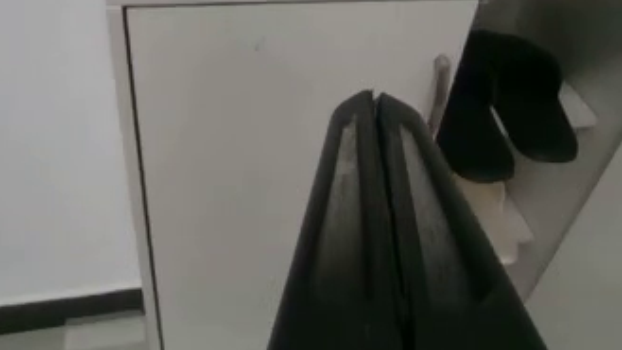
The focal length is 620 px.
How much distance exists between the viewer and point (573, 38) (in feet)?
2.260

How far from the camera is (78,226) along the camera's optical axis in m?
0.877

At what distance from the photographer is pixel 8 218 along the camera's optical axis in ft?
2.748

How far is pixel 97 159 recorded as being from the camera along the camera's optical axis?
0.799 metres

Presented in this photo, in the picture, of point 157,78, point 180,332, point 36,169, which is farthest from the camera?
point 36,169

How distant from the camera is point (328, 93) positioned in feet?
1.441

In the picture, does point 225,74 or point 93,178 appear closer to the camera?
point 225,74

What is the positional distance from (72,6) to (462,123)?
41.9 centimetres

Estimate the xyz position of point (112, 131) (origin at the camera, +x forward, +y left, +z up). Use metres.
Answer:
(0.766, 0.245, 0.055)

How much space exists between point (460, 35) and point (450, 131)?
6.86 inches

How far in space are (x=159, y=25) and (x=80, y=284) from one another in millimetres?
710

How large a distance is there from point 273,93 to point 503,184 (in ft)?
1.649

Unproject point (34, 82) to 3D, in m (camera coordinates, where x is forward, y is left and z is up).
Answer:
(0.696, 0.311, 0.105)

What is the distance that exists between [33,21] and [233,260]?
338 millimetres

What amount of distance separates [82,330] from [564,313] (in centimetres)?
72.5

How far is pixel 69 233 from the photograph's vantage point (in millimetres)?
882

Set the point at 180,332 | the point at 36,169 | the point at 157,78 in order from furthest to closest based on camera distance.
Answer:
1. the point at 36,169
2. the point at 180,332
3. the point at 157,78

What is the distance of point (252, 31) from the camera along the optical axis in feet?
1.263

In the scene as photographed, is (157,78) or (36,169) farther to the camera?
(36,169)

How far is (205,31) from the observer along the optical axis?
1.231 ft

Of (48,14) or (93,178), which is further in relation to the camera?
(93,178)

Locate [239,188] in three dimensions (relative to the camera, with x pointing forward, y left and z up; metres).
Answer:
(0.485, 0.056, -0.010)

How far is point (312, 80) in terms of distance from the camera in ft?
1.399
